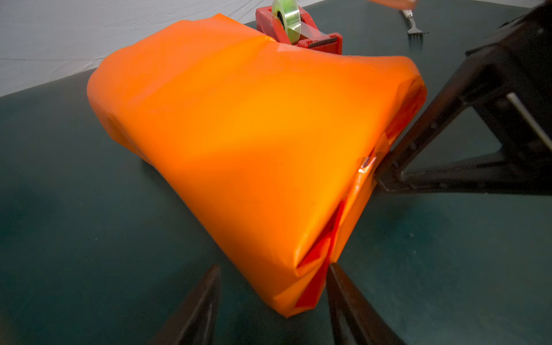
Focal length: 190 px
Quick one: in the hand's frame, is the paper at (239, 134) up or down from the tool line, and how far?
The gripper's vertical error to the paper at (239, 134), expressed in its own frame, is 0.058 meters up.
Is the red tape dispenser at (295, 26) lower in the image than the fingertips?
No.
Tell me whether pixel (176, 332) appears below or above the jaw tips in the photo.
In the photo, pixel (176, 332) is below the jaw tips.
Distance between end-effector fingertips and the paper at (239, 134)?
The fingertips are 0.068 meters from the paper at (239, 134).
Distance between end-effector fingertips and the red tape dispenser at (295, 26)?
The fingertips are 0.246 meters from the red tape dispenser at (295, 26).
